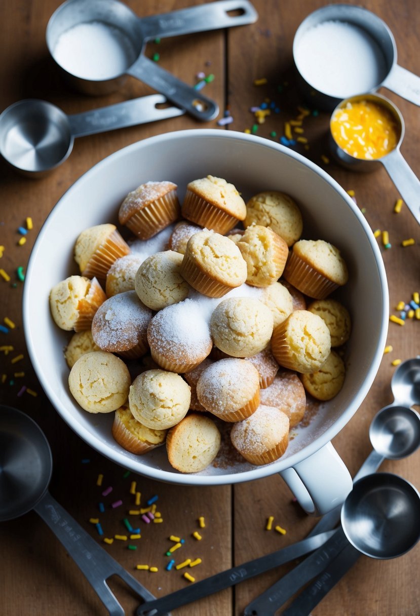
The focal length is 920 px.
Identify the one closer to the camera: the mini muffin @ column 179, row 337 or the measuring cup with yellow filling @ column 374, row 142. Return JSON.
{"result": "mini muffin"}

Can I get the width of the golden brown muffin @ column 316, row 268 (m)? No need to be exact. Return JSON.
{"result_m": 0.04}

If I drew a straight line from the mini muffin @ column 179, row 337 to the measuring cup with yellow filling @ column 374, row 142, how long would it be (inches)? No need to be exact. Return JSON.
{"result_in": 11}

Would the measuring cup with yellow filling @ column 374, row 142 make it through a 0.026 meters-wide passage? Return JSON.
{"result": false}

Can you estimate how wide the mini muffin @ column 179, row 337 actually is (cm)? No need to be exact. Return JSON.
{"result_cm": 5}

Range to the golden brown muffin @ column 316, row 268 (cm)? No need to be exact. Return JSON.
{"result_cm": 65}

